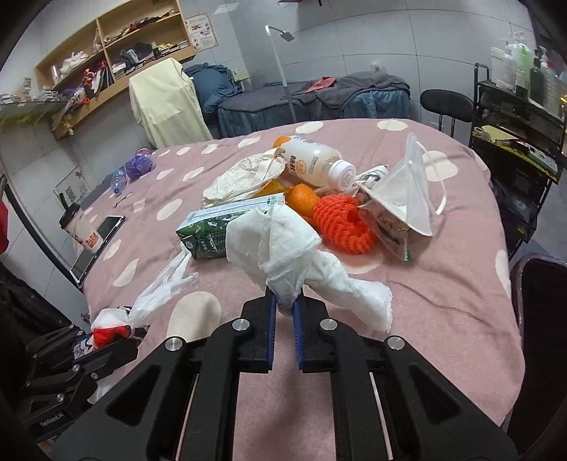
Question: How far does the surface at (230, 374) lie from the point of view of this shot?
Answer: 2.1 inches

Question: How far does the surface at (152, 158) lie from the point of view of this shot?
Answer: 31.3 inches

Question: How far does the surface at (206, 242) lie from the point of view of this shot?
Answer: 8.7 inches

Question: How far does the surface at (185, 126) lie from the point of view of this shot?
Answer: 52.0 inches

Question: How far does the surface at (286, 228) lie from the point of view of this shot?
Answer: 4.0 inches

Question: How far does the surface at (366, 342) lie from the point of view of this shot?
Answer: 2.8 inches

